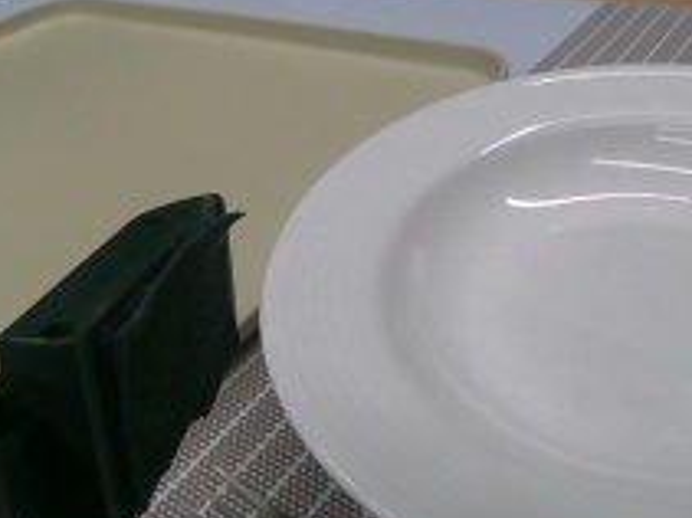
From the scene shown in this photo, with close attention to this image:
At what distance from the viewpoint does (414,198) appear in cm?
22.9

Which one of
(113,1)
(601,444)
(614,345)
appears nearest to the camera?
(601,444)

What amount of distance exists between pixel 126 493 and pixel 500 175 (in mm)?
189

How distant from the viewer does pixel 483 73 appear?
339 mm

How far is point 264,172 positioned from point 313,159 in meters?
0.021

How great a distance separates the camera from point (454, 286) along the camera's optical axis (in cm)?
21.6

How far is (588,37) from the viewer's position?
1.192ft

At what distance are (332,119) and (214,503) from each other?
19.5 cm

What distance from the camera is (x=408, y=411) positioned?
0.162m

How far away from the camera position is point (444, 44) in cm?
35.4

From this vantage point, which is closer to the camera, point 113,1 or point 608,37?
point 608,37

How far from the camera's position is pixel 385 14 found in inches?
17.41

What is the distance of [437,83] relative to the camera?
1.126 feet

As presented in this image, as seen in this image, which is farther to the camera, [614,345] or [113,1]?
[113,1]

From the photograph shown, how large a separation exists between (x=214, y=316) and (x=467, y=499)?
0.071 metres

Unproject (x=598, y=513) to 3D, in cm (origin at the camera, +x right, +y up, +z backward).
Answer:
(4.8, -4.9, -13.3)

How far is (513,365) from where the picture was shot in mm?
192

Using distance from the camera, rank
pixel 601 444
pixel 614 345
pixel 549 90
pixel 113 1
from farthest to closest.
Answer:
pixel 113 1
pixel 549 90
pixel 614 345
pixel 601 444

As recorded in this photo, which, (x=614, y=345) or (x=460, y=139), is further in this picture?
(x=460, y=139)

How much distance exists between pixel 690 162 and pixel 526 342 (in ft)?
0.312

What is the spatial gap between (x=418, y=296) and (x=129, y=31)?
1.182 ft

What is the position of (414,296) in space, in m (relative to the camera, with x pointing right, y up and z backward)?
(0.020, -0.011, -0.205)

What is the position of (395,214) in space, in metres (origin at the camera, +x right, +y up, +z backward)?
(0.016, 0.014, -0.223)
